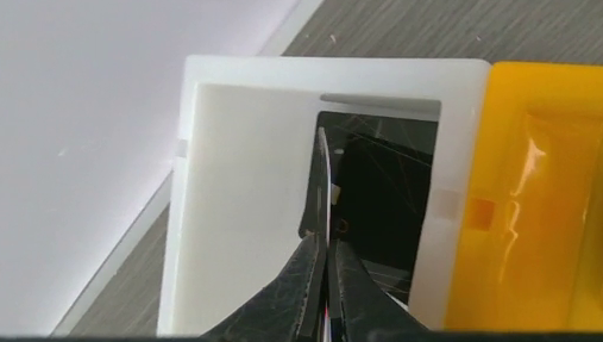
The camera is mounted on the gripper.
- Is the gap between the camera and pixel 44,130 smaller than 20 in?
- yes
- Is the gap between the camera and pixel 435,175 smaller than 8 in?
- yes
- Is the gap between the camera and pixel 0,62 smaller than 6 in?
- no
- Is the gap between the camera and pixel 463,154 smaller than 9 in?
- yes
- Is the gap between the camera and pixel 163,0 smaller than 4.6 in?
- no
